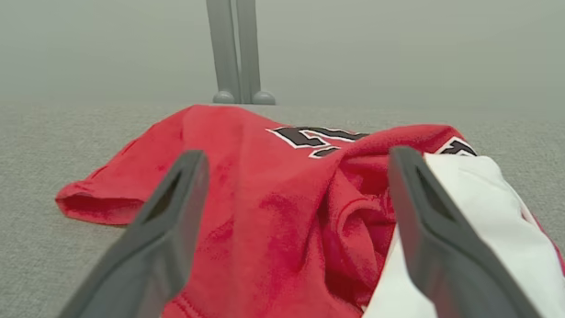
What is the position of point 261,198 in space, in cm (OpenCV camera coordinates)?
(-1.0, 1.9, 22.2)

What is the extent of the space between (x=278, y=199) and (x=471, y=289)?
15.2 centimetres

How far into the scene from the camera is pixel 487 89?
0.723 meters

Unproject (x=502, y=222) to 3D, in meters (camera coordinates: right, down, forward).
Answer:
(0.100, 0.029, 0.210)

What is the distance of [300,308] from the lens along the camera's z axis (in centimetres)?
20.0

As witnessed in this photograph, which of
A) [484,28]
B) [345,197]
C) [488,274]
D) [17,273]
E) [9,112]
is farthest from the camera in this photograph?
[484,28]

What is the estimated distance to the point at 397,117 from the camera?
0.442 m

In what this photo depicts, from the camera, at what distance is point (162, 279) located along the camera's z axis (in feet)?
0.268

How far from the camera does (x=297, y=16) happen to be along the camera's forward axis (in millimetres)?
699

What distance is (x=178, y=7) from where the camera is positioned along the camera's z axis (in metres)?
0.716

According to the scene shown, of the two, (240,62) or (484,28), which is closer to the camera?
(484,28)

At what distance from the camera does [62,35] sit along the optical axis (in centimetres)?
77.1

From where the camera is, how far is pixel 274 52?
74.1 cm

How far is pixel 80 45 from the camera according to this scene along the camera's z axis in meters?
0.777

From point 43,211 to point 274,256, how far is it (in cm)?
19.5

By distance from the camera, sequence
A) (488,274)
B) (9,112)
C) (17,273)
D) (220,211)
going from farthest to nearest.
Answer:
(9,112) → (17,273) → (220,211) → (488,274)

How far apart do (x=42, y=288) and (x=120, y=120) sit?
20.3 centimetres

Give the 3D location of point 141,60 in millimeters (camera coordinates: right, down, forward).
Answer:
(-247, -171, 777)

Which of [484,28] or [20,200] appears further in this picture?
[484,28]

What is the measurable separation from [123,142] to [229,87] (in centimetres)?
40.9

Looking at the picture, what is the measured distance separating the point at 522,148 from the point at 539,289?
8.64 inches

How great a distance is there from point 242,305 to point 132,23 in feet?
2.149

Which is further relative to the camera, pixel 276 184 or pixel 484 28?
pixel 484 28
